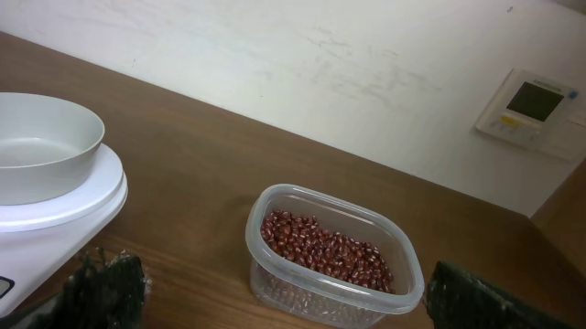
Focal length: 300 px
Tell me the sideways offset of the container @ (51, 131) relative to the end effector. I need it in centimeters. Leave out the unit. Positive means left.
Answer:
+23.9
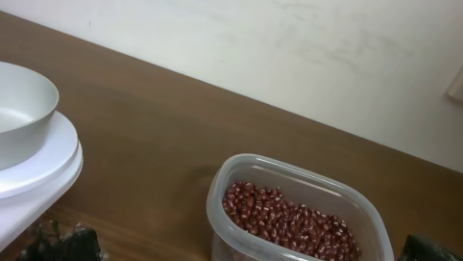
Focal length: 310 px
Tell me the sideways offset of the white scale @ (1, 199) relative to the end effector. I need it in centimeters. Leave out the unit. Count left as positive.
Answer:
+19.7
